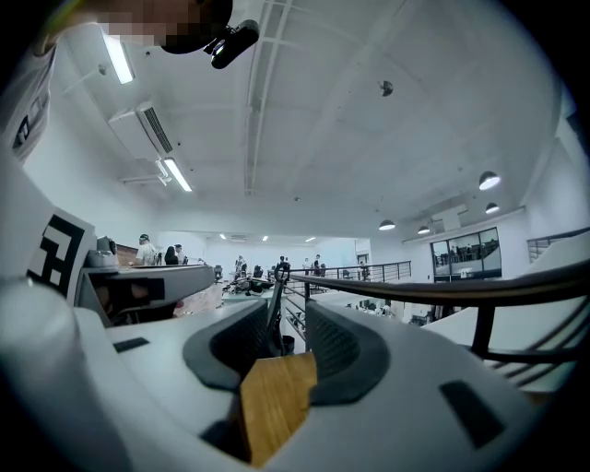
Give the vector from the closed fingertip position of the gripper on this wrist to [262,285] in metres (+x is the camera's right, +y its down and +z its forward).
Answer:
(-0.414, 0.692, 1.832)

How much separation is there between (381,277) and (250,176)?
6429mm

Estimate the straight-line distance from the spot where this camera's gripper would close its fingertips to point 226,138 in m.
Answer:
2.955

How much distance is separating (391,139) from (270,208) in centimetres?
363.5

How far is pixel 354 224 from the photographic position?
4.962 m

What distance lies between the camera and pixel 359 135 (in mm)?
2186

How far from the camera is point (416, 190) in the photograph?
3666mm

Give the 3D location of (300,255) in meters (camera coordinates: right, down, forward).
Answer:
(0.410, 0.905, 5.772)

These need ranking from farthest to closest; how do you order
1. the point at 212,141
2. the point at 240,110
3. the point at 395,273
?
1. the point at 395,273
2. the point at 212,141
3. the point at 240,110

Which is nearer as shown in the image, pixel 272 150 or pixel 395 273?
pixel 272 150

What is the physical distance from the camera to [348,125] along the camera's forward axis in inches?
79.70

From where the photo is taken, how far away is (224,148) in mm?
2357

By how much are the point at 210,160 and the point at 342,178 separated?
3.325m

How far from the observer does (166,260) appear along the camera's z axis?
9.309ft

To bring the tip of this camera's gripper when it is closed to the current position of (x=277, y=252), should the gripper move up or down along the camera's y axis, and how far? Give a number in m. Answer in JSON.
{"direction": "down", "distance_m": 0.699}

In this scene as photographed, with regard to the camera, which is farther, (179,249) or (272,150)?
(179,249)

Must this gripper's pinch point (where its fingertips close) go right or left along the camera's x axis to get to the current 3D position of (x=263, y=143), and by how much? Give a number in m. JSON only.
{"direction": "left", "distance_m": 0.548}

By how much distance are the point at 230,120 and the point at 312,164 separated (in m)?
1.993

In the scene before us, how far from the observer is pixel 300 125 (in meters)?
2.101

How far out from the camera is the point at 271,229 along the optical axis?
4.319 meters

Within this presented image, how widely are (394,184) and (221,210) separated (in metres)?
5.342

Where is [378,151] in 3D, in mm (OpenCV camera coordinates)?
(1931, -1832, 2517)

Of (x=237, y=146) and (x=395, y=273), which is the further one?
(x=395, y=273)

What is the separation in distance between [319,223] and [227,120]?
3.824 meters

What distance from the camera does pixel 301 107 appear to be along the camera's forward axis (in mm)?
1749

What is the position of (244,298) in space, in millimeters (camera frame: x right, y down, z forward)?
(-553, 763, 1528)

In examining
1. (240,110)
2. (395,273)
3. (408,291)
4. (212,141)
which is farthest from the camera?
(395,273)
